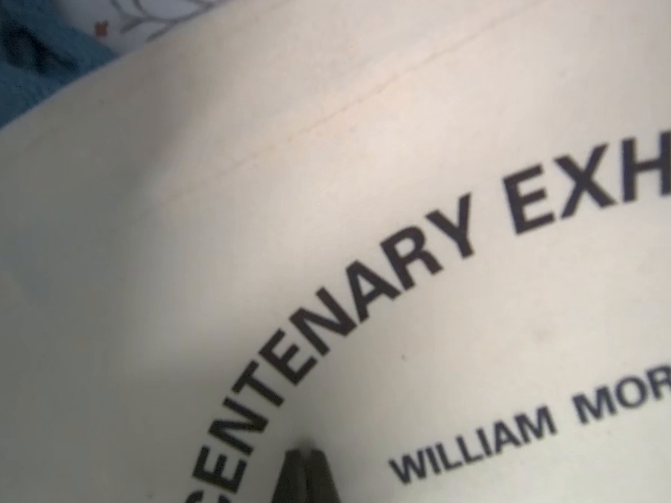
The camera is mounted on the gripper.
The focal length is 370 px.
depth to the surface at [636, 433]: 9.0 centimeters.
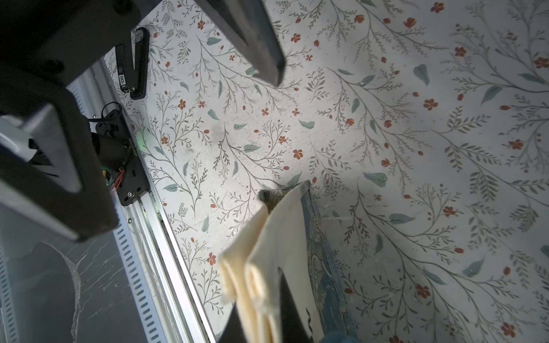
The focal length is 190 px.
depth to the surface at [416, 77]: 28.8 centimeters.
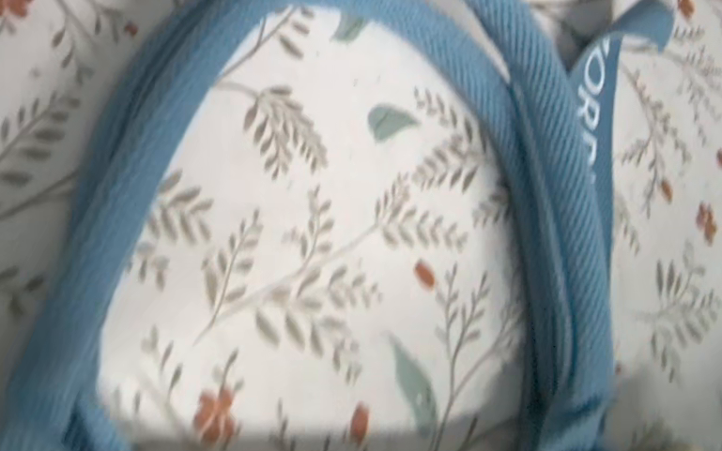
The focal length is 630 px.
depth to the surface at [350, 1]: 20.5 centimeters.
